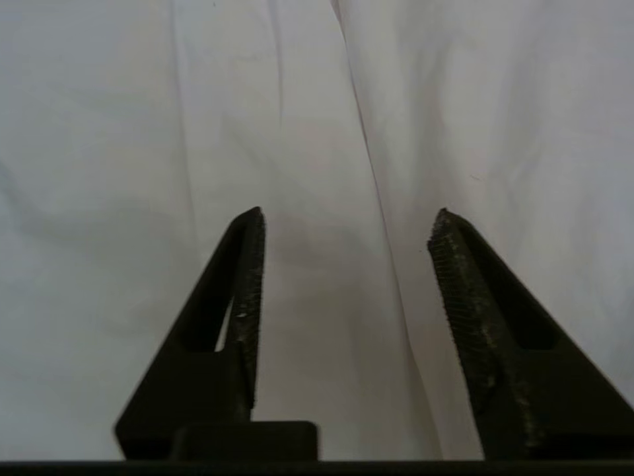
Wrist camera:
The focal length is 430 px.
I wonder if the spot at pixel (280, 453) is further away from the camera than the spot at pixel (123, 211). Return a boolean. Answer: false
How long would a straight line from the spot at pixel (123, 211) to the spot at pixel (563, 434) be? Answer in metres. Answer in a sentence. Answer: I'd say 0.155 m.
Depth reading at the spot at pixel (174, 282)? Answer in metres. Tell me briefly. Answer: Roughly 0.162 m from the viewpoint.
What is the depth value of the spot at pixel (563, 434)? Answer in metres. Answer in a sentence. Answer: The spot at pixel (563, 434) sits about 0.068 m away.
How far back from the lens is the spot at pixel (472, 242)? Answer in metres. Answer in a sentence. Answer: It's 0.112 m away.
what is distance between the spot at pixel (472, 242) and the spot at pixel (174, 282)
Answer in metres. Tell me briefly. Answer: approx 0.109 m
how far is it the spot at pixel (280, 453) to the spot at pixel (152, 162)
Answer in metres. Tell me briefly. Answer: Looks like 0.136 m.
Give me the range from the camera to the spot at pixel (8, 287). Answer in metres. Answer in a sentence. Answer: I'd say 0.156 m.
